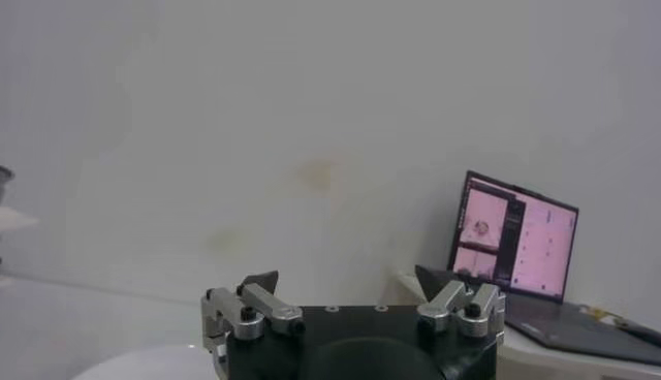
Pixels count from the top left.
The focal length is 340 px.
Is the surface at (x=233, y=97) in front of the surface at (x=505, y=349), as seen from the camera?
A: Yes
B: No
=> B: No
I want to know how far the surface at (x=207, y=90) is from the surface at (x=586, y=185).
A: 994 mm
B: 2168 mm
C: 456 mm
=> A: 994 mm
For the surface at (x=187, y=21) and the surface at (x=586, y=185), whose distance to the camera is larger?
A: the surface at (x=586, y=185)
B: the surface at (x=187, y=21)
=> A: the surface at (x=586, y=185)
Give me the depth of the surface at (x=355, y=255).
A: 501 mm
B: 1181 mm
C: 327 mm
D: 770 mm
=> D: 770 mm
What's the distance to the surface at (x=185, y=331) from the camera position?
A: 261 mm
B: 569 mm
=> B: 569 mm
